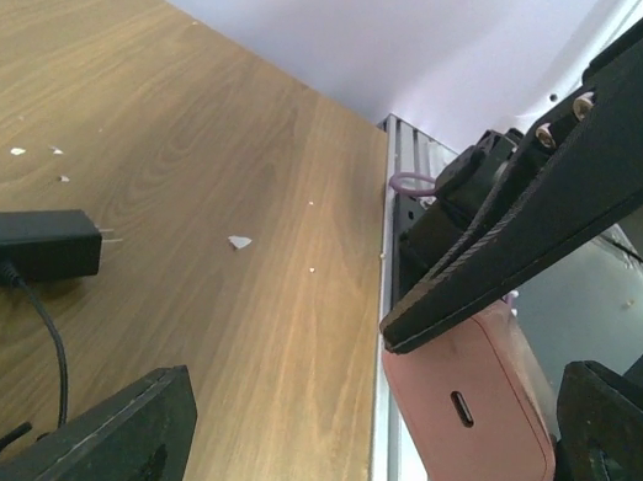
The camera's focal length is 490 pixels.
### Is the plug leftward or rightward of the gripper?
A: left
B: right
A

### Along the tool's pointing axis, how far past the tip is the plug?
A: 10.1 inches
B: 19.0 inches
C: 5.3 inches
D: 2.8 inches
C

